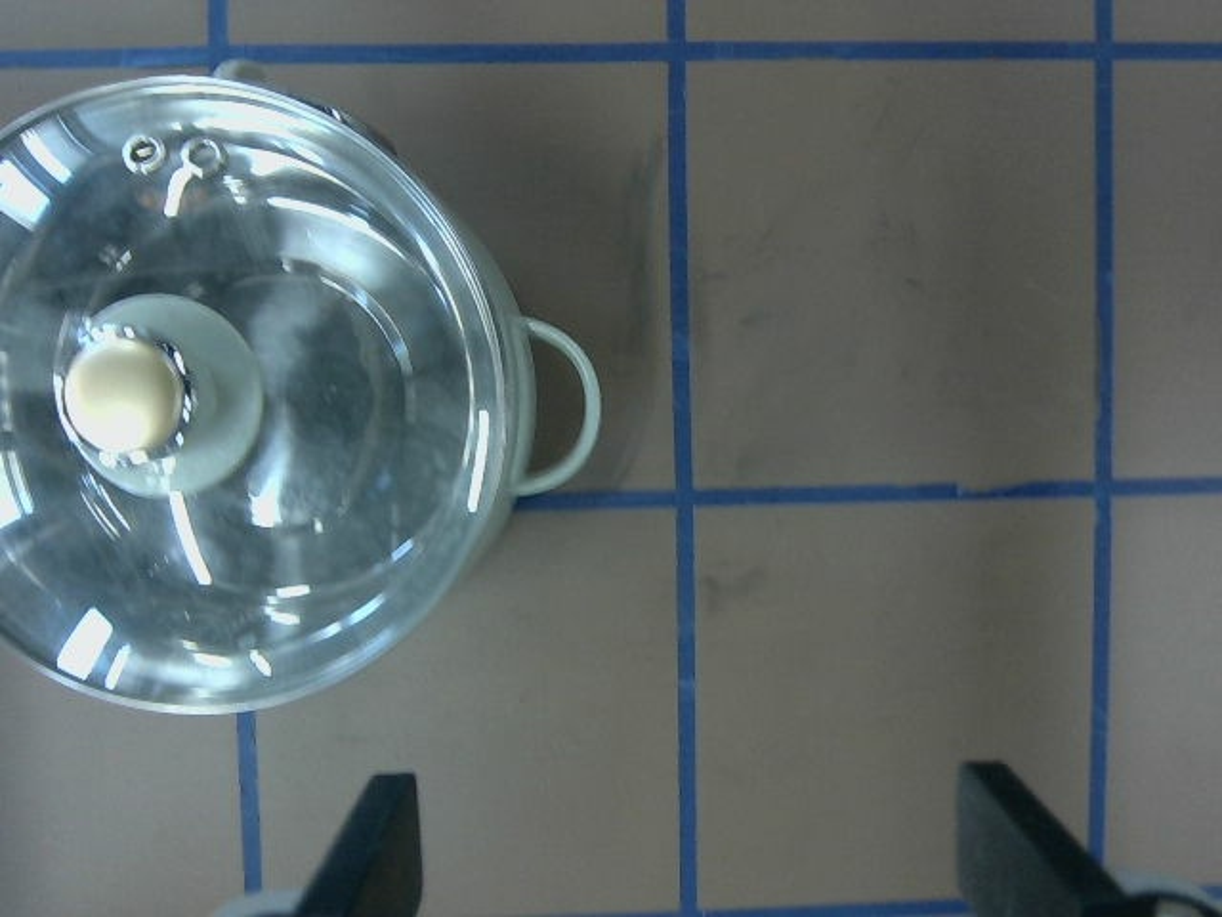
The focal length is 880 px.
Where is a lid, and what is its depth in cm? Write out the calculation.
Location: (252, 373)
Opposite edges: (255, 88), (255, 705)
Apparent size = 705 - 88 = 617 px
True size ≈ 24.5 cm
Distance = focal length * true size / apparent size = 880 * 24.5 / 617 = 34.9 cm
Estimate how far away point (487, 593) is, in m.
0.49
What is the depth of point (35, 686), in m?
0.48
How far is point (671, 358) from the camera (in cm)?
48.3
